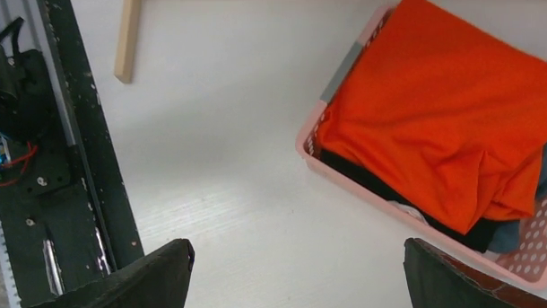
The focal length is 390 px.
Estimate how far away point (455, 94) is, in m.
0.393
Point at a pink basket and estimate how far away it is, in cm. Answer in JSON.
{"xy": [530, 265], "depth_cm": 40.9}
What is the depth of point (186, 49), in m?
0.521
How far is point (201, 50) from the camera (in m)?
0.520
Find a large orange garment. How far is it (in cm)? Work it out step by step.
Pixel: (451, 106)
Edges: (355, 66), (540, 167)
Size in pixels = √((540 − 355)² + (167 − 66)²) = 211 px
Physical size ≈ 22.7 cm
Distance from the camera = focal length × physical size ÷ size in pixels = 390 × 22.7 ÷ 211 = 42.0 cm
